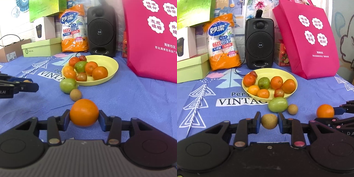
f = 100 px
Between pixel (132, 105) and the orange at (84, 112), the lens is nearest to the orange at (84, 112).
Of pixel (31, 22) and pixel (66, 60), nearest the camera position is pixel (66, 60).
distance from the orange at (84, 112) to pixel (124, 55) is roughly 36.8 centimetres
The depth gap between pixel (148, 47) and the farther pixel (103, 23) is 9.2 centimetres.
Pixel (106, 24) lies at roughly 34.8 centimetres from the camera.
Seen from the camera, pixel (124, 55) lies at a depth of 40.1 centimetres.
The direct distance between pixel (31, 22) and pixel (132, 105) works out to 75.7 centimetres.
